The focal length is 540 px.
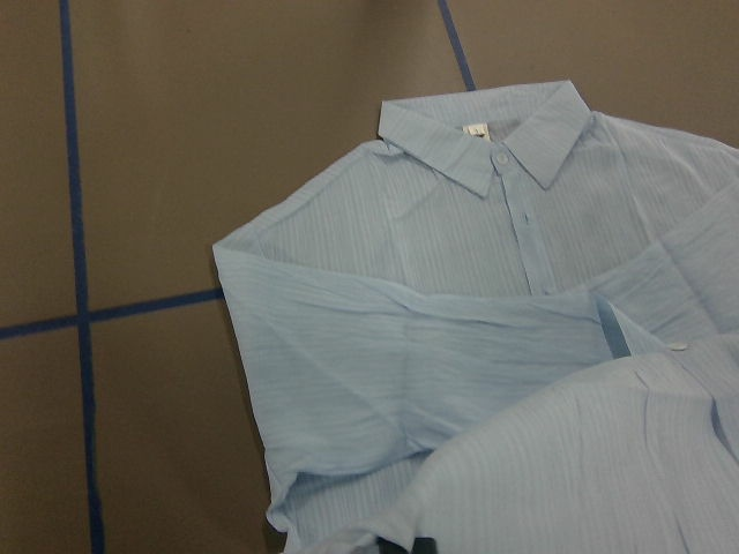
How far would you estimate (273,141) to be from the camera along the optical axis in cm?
52.4

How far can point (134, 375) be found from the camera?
44.1cm

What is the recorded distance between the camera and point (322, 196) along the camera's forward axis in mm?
508

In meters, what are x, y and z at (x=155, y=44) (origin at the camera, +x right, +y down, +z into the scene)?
(-0.219, -0.241, 0.548)

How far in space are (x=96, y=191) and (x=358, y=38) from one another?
0.307 meters

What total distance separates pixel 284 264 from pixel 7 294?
0.766 ft

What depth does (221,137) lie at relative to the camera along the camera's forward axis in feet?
1.706

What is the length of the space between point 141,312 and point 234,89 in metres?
0.241

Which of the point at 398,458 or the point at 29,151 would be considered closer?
the point at 398,458

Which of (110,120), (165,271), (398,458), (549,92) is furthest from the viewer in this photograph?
(549,92)

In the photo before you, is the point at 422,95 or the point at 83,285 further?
the point at 422,95

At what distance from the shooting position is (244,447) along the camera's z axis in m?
0.430

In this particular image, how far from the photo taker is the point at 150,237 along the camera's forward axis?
18.93 inches

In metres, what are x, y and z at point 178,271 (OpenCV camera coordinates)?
(-0.169, -0.007, 0.473)

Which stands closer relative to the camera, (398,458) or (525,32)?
(398,458)

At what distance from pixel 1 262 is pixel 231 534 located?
302mm

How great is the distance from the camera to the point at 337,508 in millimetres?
421

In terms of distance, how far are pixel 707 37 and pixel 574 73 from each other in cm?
18.1

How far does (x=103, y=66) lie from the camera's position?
21.03 inches

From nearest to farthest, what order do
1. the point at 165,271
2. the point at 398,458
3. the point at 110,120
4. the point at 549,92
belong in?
the point at 398,458 → the point at 165,271 → the point at 110,120 → the point at 549,92

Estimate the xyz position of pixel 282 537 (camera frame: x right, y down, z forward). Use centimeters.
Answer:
(-6.7, 19.7, 41.1)

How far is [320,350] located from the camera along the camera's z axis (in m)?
0.460

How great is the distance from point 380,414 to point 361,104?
1.011 feet
